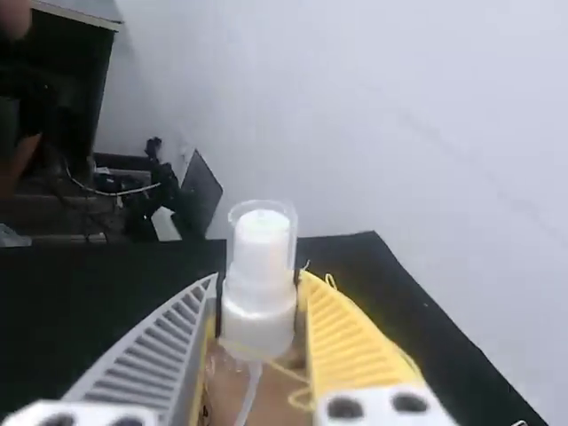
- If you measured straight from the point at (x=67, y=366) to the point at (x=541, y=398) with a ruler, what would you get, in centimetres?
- 56.7 cm
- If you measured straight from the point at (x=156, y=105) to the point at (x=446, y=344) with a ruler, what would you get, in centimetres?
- 121.7 cm
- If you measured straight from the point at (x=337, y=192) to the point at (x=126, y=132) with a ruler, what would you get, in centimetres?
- 99.7 cm
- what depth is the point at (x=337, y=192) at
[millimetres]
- 787 mm
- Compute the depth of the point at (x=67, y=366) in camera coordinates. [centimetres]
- 39.8 cm
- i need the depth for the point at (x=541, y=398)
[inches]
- 20.3 in
